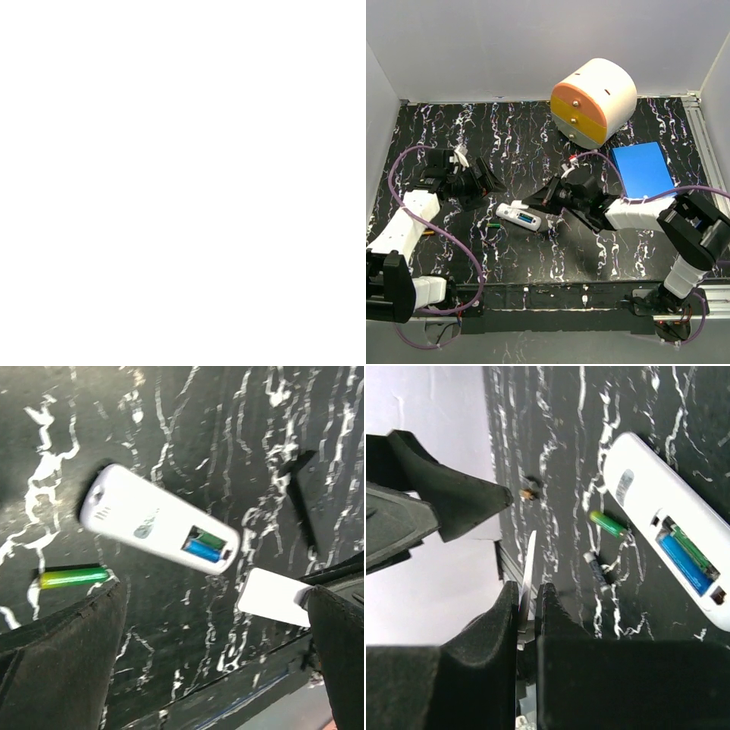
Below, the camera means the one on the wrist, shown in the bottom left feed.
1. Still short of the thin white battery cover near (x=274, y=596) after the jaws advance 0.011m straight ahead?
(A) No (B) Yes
(B)
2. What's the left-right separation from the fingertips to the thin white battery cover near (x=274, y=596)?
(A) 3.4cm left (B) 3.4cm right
(B)
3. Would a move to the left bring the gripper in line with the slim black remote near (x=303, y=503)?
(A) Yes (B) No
(B)
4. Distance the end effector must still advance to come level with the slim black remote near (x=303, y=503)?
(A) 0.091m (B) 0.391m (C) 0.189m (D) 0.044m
(C)
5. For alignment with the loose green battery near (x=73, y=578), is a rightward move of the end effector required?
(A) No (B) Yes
(A)
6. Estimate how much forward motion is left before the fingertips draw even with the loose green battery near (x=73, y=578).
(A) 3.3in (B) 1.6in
(B)
